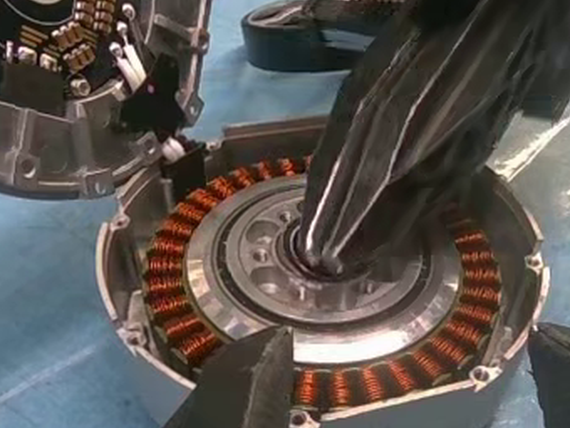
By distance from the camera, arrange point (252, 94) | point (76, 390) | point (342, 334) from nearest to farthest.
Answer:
point (342, 334), point (76, 390), point (252, 94)

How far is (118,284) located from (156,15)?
2.50 inches

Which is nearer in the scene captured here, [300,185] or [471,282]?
[471,282]

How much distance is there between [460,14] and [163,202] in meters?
0.080

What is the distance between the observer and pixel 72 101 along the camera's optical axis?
143 mm

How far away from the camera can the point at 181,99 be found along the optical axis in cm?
16.4

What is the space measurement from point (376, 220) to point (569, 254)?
9.2 cm

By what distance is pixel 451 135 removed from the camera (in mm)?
128

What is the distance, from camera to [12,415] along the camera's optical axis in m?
0.146

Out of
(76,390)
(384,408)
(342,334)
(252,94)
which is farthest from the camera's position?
(252,94)

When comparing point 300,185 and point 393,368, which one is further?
point 300,185

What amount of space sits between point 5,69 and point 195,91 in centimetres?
4.6

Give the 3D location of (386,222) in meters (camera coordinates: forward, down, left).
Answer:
(0.128, 0.002, -0.020)

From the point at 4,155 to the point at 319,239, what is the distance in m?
0.061

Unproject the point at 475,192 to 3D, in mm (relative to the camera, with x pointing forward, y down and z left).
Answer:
(156, -5, -45)

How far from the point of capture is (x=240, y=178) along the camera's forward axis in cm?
16.5

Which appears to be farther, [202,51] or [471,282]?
[202,51]

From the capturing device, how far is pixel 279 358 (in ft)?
0.329

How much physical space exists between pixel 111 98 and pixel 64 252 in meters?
0.056

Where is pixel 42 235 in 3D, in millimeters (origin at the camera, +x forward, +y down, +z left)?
(192, 7, 68)

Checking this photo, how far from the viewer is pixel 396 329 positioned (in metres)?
0.127

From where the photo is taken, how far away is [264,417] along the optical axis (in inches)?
3.23

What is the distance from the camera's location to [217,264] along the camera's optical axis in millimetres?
142
